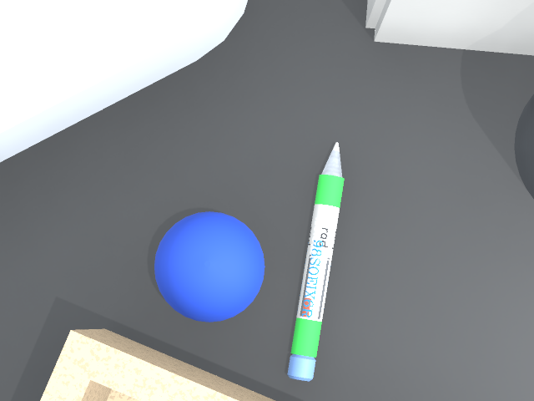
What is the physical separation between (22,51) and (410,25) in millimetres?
140

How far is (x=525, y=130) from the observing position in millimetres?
398

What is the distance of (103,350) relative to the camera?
1.074 ft

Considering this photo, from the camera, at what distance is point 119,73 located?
380 millimetres

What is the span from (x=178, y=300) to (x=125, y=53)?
3.31 inches

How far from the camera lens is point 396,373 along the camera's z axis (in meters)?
0.40

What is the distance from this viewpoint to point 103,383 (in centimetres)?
32.6

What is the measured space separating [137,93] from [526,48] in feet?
0.46

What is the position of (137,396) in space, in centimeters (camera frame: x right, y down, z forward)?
(-3.7, 5.6, 32.6)

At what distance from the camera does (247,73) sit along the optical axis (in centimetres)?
41.5

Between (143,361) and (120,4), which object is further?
(120,4)

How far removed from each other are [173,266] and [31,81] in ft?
0.30

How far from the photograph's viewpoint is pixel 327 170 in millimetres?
404

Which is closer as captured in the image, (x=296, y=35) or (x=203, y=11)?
(x=203, y=11)

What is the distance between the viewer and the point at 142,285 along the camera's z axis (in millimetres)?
407

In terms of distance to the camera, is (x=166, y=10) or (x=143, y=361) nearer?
(x=143, y=361)

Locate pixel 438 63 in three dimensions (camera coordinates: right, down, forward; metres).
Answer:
(0.063, -0.050, 0.417)
